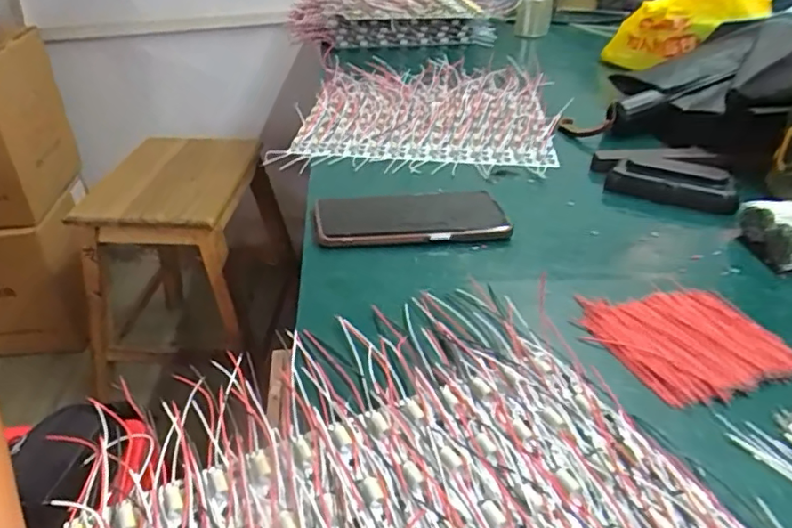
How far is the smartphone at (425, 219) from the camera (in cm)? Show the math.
Edge pixels: (315, 225), (507, 218)
Actual size across the line of sight ≈ 16.9 cm
Apparent size = √((507 − 315)² + (225 − 218)²) = 192 px
Focal length ≈ 590 px
Depth = focal length × actual size / apparent size = 590 × 16.9 / 192 = 51.9 cm
